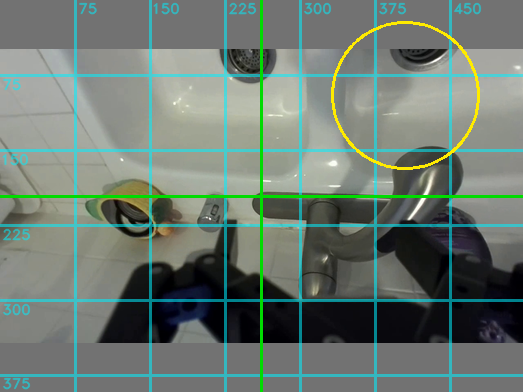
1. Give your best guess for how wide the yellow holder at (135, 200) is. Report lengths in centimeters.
13.7 centimetres
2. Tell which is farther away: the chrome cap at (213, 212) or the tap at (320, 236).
The chrome cap
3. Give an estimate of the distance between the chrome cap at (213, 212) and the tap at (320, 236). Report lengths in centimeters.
19.9 centimetres
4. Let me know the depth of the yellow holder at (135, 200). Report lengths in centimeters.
53.0 centimetres
